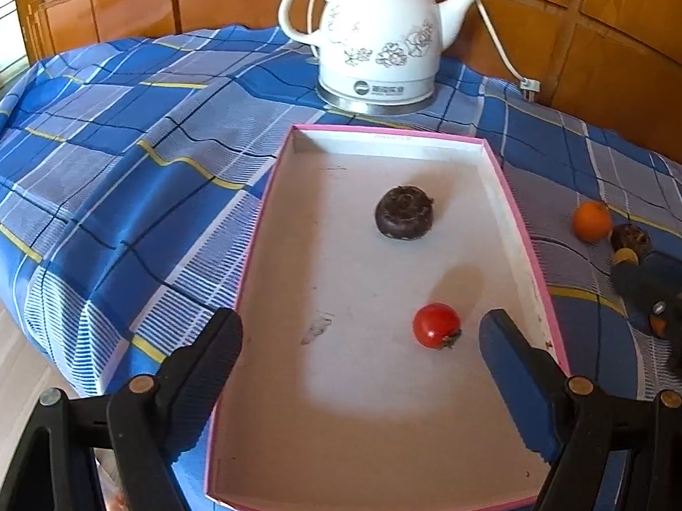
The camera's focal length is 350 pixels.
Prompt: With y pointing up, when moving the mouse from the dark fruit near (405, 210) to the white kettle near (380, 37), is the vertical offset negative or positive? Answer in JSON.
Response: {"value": "positive"}

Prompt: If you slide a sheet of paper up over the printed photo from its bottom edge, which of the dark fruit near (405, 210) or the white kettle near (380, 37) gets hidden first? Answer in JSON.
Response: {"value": "the dark fruit"}

